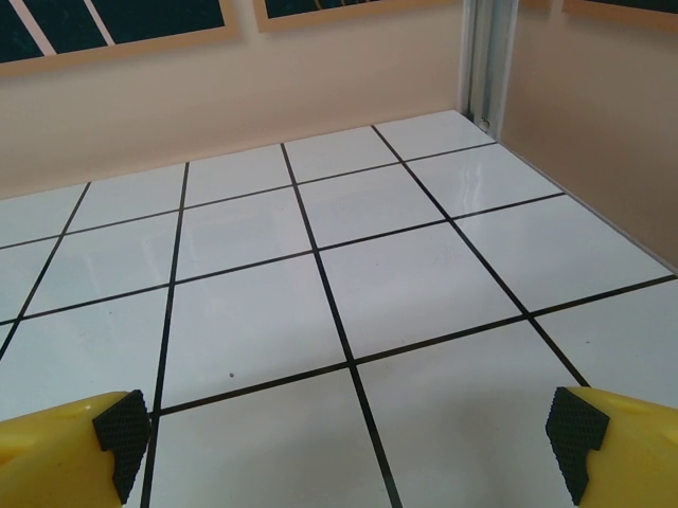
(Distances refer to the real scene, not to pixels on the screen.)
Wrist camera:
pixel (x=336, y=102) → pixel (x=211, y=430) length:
38.2 centimeters
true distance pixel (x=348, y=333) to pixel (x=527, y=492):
11.1 centimeters
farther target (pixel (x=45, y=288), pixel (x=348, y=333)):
pixel (x=45, y=288)
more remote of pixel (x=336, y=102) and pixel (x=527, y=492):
pixel (x=336, y=102)
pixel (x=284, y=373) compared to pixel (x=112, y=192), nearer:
pixel (x=284, y=373)
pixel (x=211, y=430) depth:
19.6 centimeters
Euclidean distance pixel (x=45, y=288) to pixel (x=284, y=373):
20.0 centimeters
